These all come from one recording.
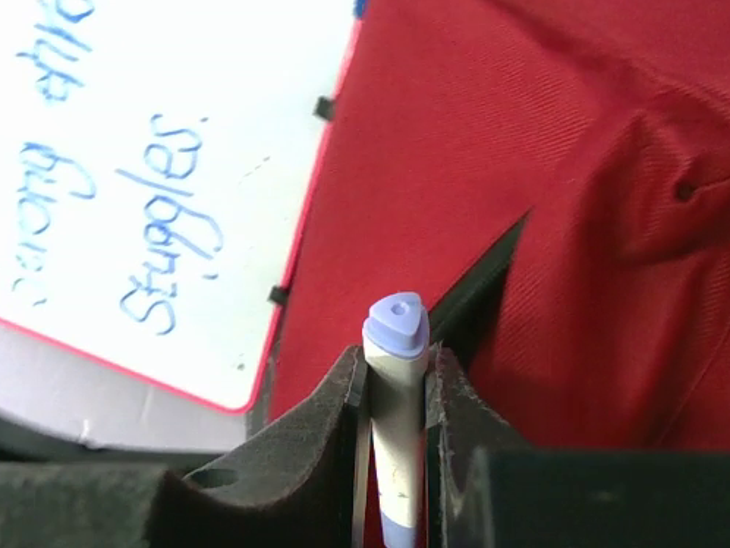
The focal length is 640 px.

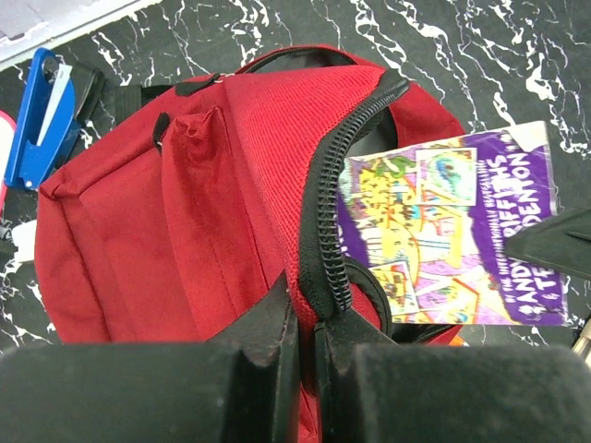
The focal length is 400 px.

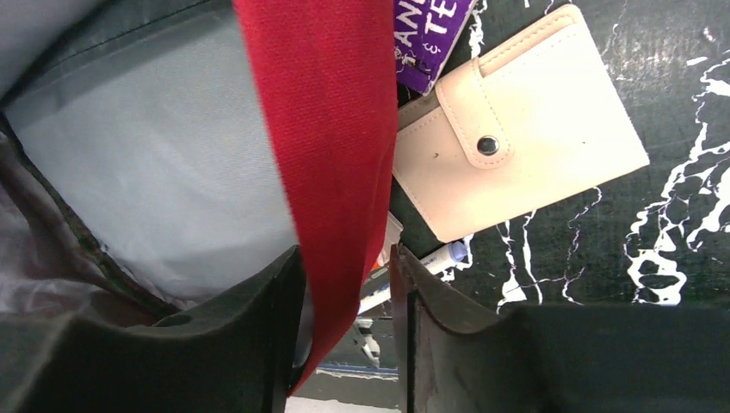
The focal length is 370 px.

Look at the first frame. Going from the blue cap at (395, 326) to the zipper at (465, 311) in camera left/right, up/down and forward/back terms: 16 mm right, 2 mm up and 29 mm forward.
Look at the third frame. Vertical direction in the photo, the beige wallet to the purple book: up.
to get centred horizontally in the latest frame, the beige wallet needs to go left.
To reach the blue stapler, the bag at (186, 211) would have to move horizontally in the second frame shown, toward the left.
